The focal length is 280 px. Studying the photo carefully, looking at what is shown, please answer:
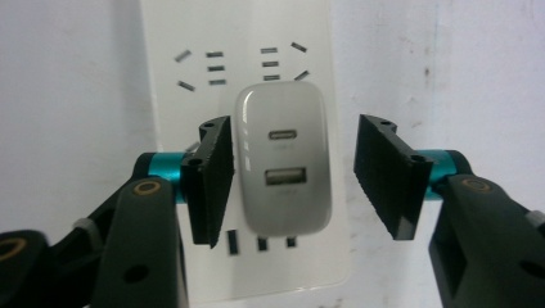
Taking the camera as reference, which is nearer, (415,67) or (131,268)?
(131,268)

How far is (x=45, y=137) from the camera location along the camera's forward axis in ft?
0.497

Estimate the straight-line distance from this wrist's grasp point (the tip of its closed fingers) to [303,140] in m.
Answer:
0.025

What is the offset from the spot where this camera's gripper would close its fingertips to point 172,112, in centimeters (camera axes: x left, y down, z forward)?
(5.5, -2.6, 1.6)

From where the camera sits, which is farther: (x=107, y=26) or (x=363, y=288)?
(x=363, y=288)

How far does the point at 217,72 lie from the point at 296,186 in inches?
2.76

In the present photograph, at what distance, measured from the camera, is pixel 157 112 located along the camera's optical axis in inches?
5.05

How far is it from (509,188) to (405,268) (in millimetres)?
85

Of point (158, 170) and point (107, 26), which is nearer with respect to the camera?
point (158, 170)

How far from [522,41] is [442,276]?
0.601 feet

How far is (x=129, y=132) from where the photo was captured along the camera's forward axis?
0.155 m

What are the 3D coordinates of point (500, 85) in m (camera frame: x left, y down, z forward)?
(-0.143, -0.043, 0.173)

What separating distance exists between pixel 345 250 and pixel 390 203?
60 mm

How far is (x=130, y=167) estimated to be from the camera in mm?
156

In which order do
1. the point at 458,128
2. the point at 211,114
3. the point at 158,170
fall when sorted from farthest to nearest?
1. the point at 458,128
2. the point at 211,114
3. the point at 158,170

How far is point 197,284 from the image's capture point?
13.3 centimetres

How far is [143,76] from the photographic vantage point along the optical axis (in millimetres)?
155

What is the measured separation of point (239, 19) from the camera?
0.129 m

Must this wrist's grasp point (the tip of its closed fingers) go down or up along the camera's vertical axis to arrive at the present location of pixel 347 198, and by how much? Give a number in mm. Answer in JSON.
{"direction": "down", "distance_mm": 20}

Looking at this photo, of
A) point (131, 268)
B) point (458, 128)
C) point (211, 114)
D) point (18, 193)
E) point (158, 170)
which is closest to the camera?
point (131, 268)

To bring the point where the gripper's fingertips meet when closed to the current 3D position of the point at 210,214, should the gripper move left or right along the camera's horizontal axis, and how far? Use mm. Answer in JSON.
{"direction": "left", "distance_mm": 26}

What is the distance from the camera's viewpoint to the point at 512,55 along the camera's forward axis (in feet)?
0.569

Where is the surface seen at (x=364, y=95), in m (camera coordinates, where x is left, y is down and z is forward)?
(-0.055, -0.035, 0.166)

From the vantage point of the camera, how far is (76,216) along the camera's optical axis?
0.154 metres

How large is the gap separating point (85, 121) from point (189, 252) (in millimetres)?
93

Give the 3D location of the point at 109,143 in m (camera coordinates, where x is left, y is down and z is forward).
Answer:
(0.090, -0.006, 0.154)

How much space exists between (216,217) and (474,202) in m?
0.069
